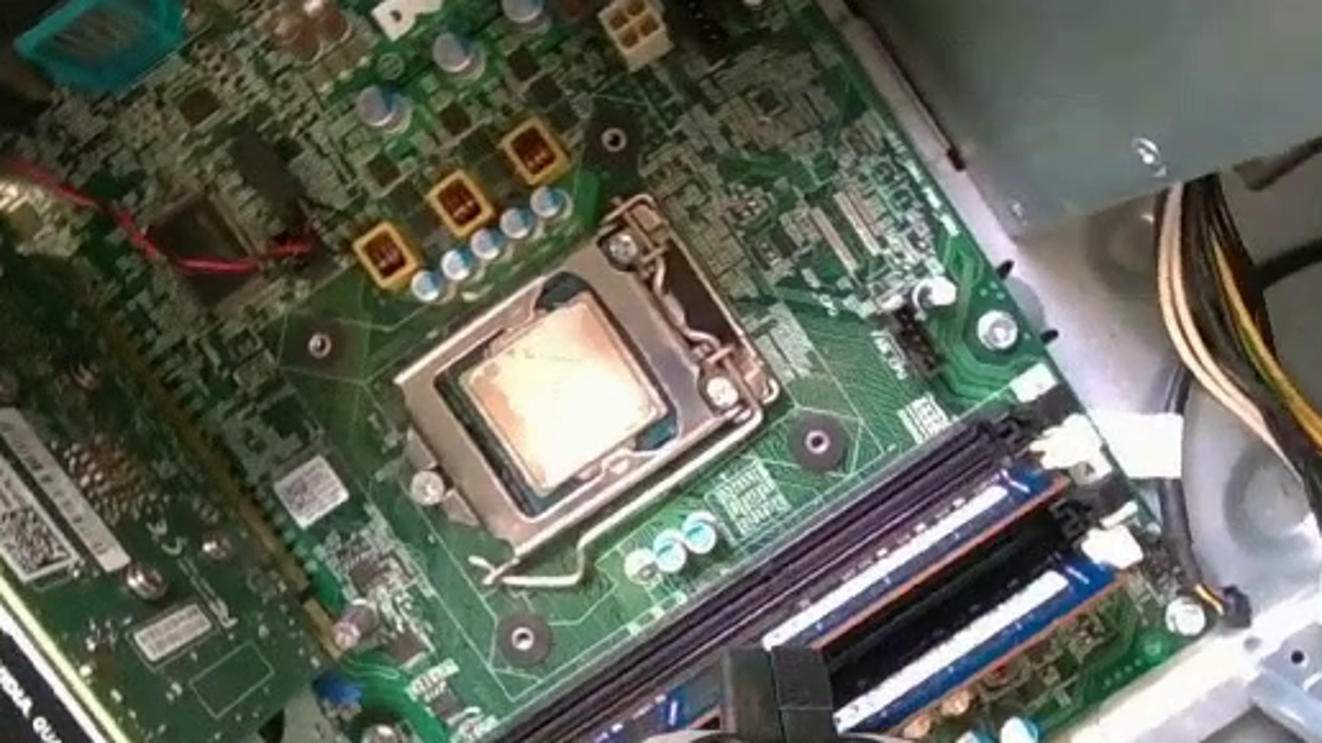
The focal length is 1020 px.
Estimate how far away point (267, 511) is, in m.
0.216
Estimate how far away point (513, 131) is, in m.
0.201
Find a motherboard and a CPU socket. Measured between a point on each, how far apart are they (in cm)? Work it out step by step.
Motherboard: pixel (465, 324), depth: about 20.8 cm
CPU socket: pixel (590, 393), depth: about 20.7 cm
Gap in the image plane: about 3.0 cm
Depth gap = 20.8 - 20.7 = 0.1 cm
Straight-line distance = sqrt(gap in the image plane^2 + depth gap^2) = sqrt(3.0^2 + 0.1^2) = 3.0 cm
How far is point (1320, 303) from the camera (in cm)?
21.6
